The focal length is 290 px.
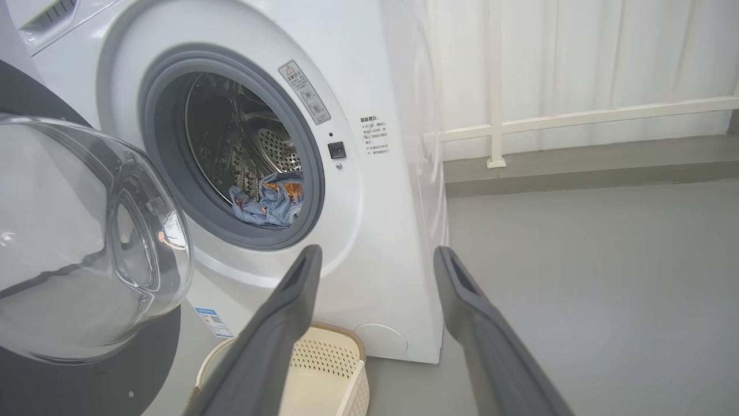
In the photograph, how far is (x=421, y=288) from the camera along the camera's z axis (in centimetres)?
46.8

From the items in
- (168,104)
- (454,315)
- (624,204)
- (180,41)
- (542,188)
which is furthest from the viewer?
(542,188)

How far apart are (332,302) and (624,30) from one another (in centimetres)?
130.8

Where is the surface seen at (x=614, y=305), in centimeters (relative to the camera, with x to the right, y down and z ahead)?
(56.1, 16.9, 61.7)

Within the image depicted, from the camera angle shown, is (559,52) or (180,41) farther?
(559,52)

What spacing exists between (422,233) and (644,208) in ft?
3.047

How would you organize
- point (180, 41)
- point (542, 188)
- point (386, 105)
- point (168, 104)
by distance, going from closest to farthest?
point (386, 105) < point (180, 41) < point (168, 104) < point (542, 188)

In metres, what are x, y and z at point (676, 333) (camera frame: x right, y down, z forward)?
(0.623, 0.206, 0.529)

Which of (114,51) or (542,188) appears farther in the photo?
(542,188)

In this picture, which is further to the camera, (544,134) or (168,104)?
(544,134)

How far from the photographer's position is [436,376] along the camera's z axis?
57.6 centimetres

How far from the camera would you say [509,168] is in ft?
3.871

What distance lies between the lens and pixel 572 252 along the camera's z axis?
789 mm

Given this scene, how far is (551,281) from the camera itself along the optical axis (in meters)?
0.720

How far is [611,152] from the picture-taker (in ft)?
3.615

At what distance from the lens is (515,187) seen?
3.686ft

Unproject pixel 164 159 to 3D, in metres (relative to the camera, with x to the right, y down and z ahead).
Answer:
(-0.367, -0.130, 0.507)

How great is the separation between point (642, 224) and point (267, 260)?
3.499ft

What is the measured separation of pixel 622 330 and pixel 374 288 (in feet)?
1.759

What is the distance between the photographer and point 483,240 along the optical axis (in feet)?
3.045

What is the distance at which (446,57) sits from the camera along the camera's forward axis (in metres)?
1.112

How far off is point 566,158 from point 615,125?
0.245 m

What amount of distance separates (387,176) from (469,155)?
3.558ft
